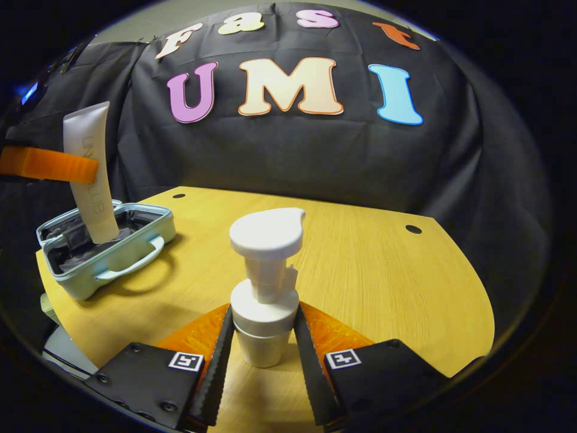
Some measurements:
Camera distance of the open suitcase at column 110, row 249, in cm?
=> Close to 21.5 cm.
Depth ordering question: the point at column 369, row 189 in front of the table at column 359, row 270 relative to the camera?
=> No
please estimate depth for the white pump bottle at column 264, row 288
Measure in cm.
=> Roughly 9.9 cm from the viewpoint.
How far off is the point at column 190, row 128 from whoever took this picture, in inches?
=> 24.6 in from the camera.
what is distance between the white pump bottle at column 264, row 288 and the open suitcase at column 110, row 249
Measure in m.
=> About 0.308 m.
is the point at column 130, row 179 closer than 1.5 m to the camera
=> Yes
